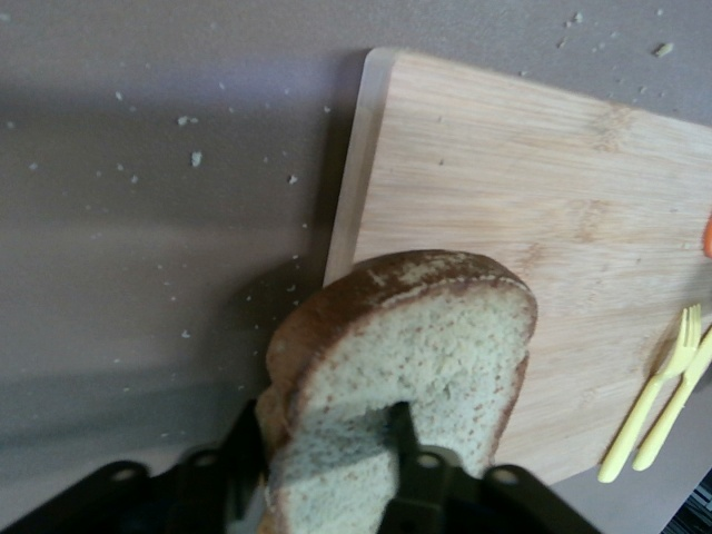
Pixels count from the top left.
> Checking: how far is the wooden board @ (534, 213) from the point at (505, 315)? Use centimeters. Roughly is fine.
4 centimeters
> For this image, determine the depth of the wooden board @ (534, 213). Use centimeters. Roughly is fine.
16 centimeters
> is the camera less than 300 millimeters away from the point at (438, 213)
yep
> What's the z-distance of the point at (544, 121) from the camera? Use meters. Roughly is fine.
0.14 meters
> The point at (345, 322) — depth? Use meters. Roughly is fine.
0.12 meters
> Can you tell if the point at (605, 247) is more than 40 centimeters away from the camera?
nope
